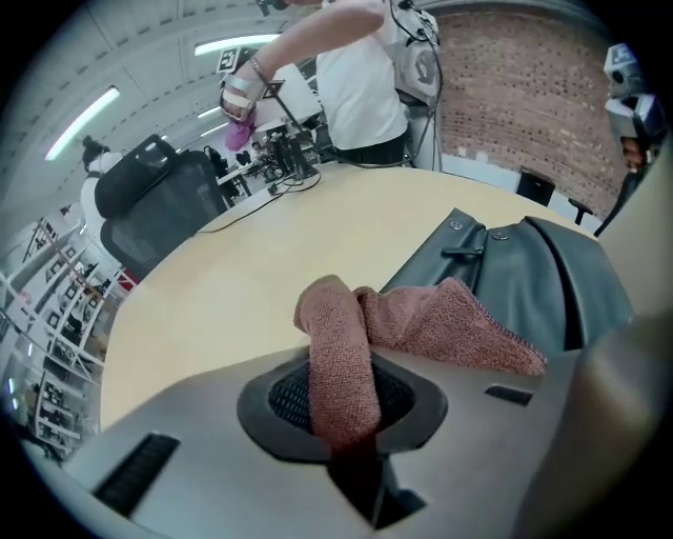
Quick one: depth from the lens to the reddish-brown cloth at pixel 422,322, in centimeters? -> Approx. 10.5 cm.
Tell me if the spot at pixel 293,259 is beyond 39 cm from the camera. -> No.
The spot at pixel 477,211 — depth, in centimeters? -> Approx. 21.1 cm.
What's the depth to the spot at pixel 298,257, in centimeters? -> Approx. 22.2 cm.
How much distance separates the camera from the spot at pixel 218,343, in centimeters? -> Approx. 15.0 cm.
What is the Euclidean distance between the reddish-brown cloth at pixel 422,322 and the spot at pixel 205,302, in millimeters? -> Approx. 281 mm.
